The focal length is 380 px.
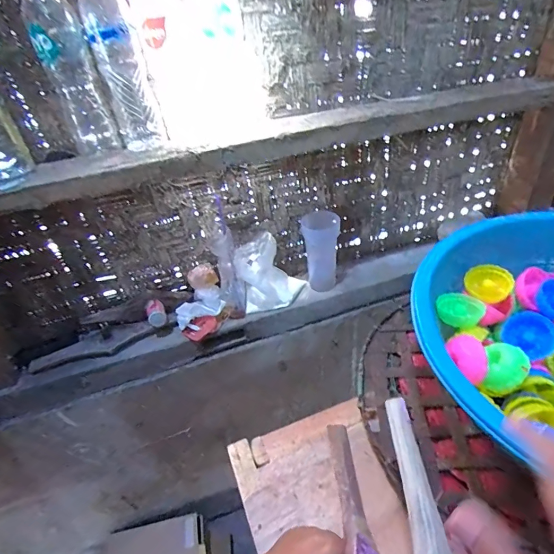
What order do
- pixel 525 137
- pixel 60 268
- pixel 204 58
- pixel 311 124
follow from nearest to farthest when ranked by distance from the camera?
pixel 204 58 < pixel 311 124 < pixel 60 268 < pixel 525 137

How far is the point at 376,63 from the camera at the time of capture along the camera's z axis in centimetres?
68.0

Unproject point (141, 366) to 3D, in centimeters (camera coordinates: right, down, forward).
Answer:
(-27.0, 18.1, 77.0)

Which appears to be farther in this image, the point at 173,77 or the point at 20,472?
the point at 20,472

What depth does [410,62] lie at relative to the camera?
0.695 meters

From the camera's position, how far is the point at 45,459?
30.57 inches

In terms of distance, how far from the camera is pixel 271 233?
2.721 ft

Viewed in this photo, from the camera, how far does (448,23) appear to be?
675 mm

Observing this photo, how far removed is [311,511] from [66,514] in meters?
0.780

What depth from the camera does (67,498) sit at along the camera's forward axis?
0.882 meters

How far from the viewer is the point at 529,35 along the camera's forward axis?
0.719 metres

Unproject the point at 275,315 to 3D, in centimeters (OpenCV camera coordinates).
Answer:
(-0.2, 8.5, 82.1)

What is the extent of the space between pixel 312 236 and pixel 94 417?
572mm

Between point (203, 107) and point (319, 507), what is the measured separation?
609mm

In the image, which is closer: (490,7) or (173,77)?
(173,77)

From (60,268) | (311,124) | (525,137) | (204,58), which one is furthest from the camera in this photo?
(525,137)

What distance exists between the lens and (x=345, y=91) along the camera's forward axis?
700 mm

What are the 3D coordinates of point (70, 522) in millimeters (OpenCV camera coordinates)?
(-504, 604, 926)

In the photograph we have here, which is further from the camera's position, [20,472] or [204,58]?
[20,472]

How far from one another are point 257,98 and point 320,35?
140 mm

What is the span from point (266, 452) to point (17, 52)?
61.5 centimetres

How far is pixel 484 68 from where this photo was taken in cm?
74.1

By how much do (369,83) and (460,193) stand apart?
37.6cm
